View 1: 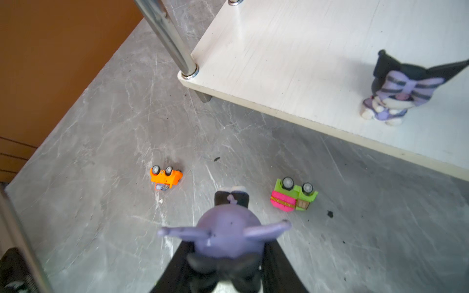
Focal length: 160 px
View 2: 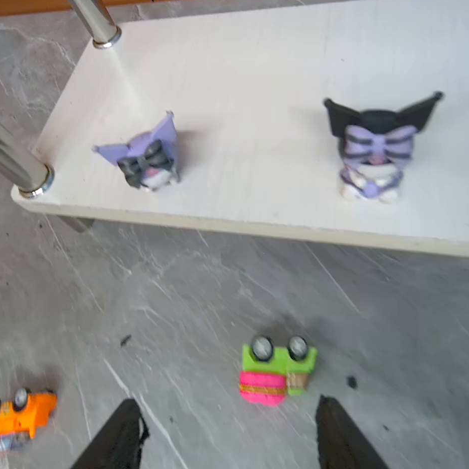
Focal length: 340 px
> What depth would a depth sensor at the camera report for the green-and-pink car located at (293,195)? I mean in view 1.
roughly 19.4 cm
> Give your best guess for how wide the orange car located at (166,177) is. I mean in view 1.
roughly 3.2 cm
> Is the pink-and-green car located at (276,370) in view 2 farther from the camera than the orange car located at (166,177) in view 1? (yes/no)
no
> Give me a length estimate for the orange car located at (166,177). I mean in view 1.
roughly 4.6 cm
